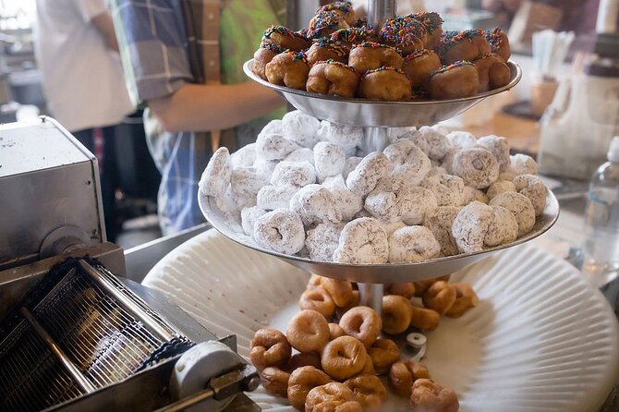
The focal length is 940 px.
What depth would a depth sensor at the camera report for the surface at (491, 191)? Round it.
Relative to the camera, the surface at (491, 191) sits at a depth of 98 centimeters.
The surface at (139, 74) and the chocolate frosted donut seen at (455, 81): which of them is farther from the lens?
Checking the surface at (139, 74) against the chocolate frosted donut seen at (455, 81), the farther from the camera turns out to be the surface at (139, 74).
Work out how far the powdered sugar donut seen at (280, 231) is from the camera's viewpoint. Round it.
The powdered sugar donut seen at (280, 231) sits 88 centimeters from the camera.
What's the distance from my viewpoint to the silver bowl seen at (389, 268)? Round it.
The range from the camera to the silver bowl seen at (389, 268) is 86 centimeters.
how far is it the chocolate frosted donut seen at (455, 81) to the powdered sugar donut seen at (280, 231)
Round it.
In the real scene, the chocolate frosted donut seen at (455, 81) and the powdered sugar donut seen at (280, 231) are separated by 21 centimeters, point to point.
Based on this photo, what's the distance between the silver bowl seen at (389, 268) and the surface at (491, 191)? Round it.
The Euclidean distance from the silver bowl seen at (389, 268) to the surface at (491, 191) measures 18 centimeters.
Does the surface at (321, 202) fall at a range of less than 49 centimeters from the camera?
Nope.
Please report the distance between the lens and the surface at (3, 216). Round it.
From the lens, the surface at (3, 216) is about 89 centimeters away.
